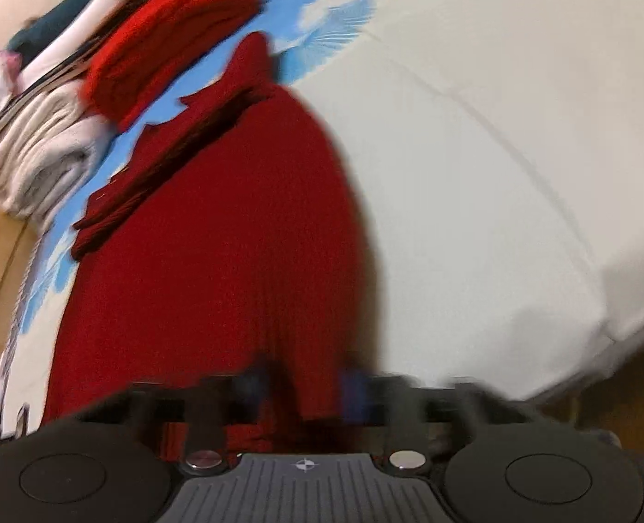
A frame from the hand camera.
Input: So how far away from us is point 123,196 in this picture?
Output: Roughly 43.0 centimetres from the viewpoint.
Input: distance camera point 471,464
Output: 5.3 centimetres, roughly.
Input: 100 centimetres — is point 36,392 closer than that to the camera?
Output: Yes
